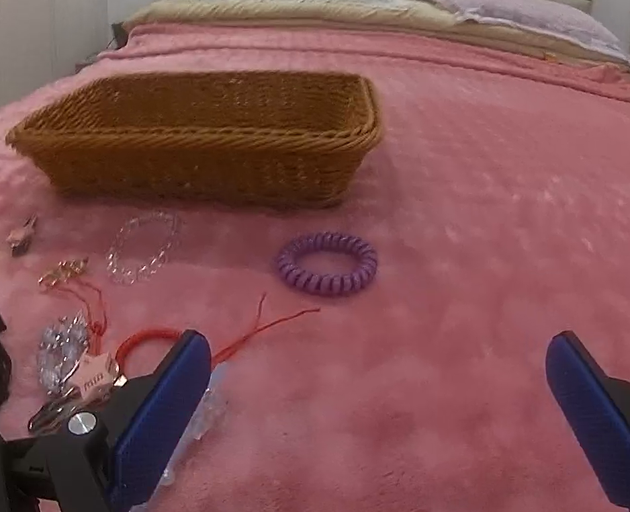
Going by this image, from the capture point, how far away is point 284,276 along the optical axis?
218 millimetres

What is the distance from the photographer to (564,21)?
102.9 centimetres

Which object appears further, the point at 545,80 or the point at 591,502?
the point at 545,80

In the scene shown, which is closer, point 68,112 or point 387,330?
point 387,330

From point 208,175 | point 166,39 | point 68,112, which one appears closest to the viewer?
point 208,175

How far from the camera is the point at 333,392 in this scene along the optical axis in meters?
0.162

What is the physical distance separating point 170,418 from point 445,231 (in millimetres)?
217

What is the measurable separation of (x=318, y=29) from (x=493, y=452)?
46.04 inches

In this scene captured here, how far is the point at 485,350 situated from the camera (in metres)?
0.178

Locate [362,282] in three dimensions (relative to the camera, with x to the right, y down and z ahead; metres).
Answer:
(0.024, 0.014, 0.215)

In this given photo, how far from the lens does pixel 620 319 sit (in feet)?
0.615

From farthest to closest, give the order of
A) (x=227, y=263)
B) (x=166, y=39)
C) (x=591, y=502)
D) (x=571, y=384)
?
(x=166, y=39), (x=227, y=263), (x=591, y=502), (x=571, y=384)

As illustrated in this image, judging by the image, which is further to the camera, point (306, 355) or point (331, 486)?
point (306, 355)

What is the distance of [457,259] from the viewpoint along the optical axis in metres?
0.238

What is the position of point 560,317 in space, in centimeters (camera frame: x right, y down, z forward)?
(13.0, 3.6, 19.3)

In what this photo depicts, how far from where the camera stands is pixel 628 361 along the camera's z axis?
162 millimetres

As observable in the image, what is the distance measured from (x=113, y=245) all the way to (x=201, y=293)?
78 millimetres

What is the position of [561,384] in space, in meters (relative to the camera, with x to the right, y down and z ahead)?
(0.064, 0.036, 0.093)

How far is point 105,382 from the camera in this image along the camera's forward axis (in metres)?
0.148

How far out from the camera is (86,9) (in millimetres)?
1494

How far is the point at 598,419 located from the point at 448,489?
7.3 cm

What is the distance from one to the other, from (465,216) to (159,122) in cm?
30.8

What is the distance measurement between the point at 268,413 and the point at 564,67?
1331mm
